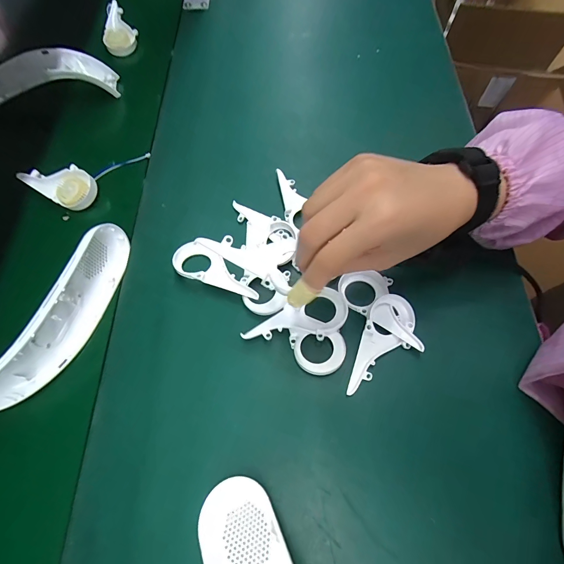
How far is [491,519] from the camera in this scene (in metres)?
0.242

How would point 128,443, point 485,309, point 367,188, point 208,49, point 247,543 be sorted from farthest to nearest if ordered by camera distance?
1. point 208,49
2. point 485,309
3. point 128,443
4. point 247,543
5. point 367,188

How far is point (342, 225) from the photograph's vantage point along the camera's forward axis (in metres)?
0.203

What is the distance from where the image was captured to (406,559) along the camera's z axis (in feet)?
0.727

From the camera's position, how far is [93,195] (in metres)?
0.383

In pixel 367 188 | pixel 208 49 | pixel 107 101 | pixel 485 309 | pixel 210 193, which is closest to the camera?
pixel 367 188

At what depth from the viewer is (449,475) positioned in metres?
0.255

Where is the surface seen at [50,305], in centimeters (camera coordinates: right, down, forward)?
(-19.1, 2.0, 27.3)

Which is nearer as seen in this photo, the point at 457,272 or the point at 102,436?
the point at 102,436

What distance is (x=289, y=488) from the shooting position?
243mm

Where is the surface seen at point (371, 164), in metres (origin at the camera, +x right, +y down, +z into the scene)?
(0.057, -0.073, 0.207)

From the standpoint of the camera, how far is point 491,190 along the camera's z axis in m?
0.228

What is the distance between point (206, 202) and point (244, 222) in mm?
54

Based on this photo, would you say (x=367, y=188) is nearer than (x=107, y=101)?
Yes

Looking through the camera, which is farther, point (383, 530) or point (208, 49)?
point (208, 49)

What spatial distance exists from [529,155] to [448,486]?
260mm

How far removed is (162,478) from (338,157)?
1.164 feet

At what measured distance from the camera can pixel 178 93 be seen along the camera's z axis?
0.474 metres

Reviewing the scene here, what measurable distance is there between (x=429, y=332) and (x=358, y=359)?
0.228ft

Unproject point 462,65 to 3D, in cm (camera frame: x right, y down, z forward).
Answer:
(35.2, -41.9, 64.3)

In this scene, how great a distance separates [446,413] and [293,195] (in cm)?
25.6

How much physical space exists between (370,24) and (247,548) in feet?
2.416

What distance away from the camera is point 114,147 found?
1.588 ft
